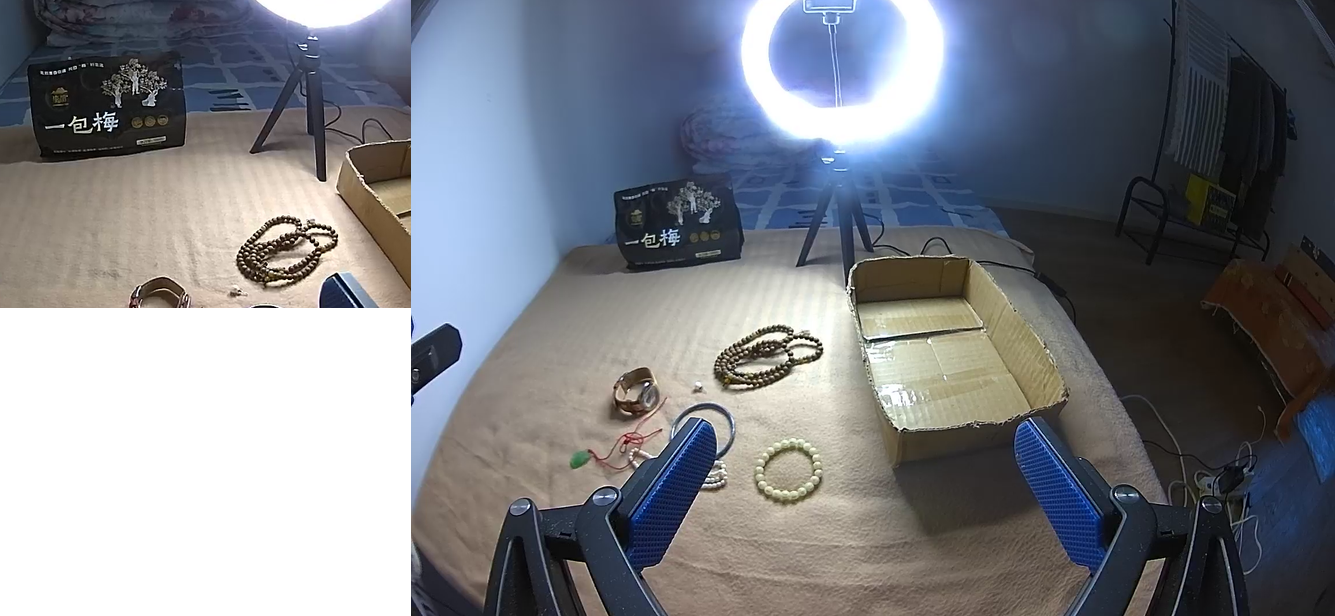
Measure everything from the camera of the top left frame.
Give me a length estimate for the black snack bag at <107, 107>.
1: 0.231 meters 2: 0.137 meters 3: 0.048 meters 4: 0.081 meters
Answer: 1
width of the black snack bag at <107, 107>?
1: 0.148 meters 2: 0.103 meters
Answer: 1
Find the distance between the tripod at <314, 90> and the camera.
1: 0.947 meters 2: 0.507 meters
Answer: 2
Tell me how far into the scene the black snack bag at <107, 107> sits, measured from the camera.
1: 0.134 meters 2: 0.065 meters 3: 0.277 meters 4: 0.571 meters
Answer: 4
